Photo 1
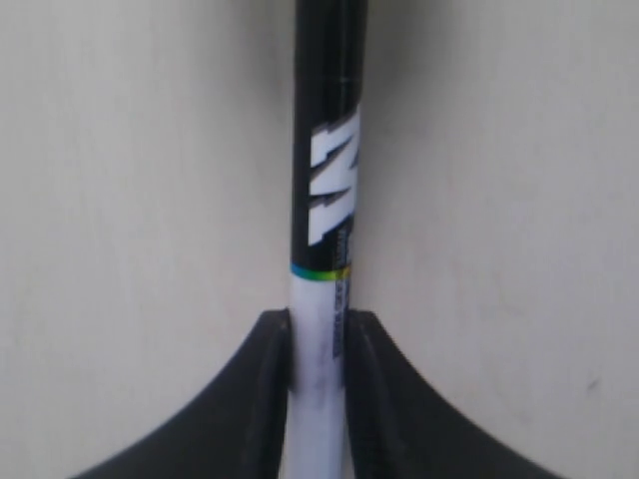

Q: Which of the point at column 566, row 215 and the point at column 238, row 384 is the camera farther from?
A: point at column 566, row 215
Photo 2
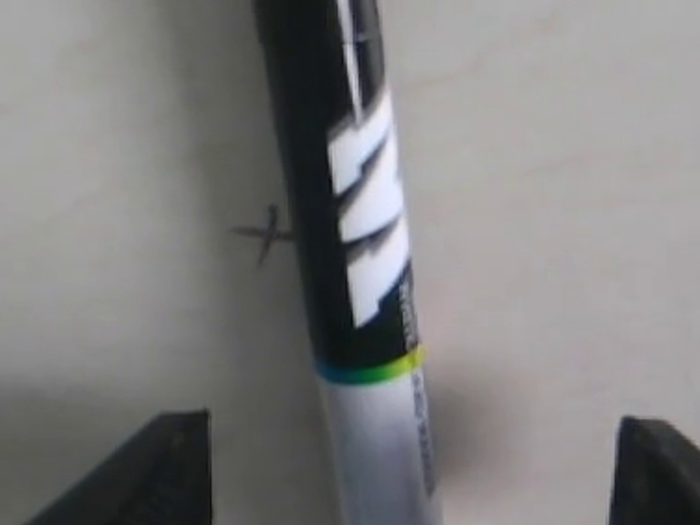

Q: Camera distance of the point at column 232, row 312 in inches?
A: 5.2
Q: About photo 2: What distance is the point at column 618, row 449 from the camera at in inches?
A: 4.5
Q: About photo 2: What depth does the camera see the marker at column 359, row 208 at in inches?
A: 4.4
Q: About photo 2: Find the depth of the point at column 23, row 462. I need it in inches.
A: 5.7
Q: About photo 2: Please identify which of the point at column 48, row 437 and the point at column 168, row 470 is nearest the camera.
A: point at column 168, row 470
